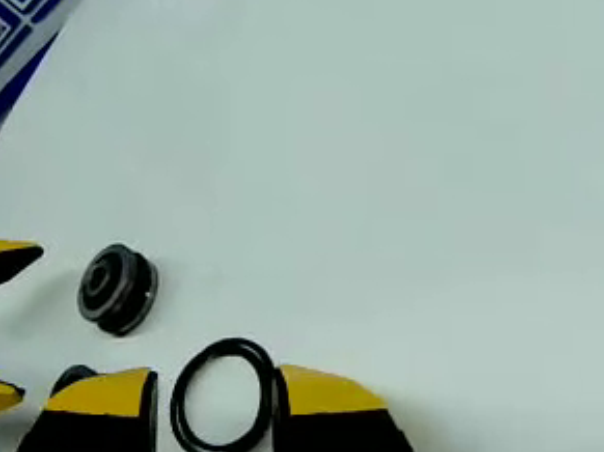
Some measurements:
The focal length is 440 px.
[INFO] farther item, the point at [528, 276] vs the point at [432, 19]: the point at [432, 19]
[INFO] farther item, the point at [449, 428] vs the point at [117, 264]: the point at [117, 264]
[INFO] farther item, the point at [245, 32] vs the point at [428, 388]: the point at [245, 32]
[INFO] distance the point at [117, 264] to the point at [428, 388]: 15cm
